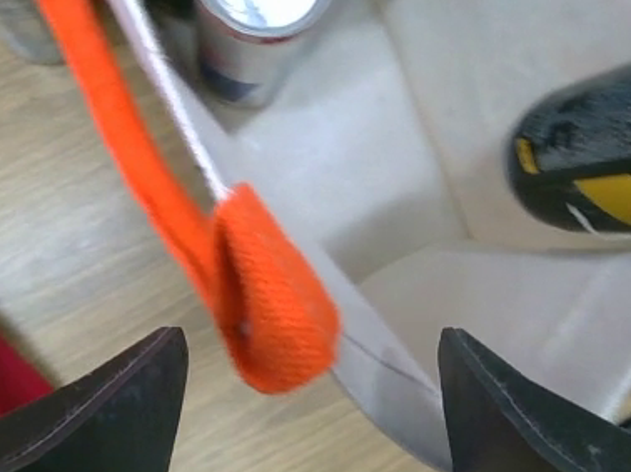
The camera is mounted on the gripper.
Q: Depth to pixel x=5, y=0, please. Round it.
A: 27 cm
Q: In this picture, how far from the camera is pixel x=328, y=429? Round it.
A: 38 cm
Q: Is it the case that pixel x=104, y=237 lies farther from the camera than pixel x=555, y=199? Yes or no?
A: yes
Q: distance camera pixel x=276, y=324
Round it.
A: 12 cm
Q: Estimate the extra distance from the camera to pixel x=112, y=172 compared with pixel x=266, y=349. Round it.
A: 23 cm
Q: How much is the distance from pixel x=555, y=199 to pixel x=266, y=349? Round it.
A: 14 cm
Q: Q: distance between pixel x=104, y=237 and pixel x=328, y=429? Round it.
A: 17 cm
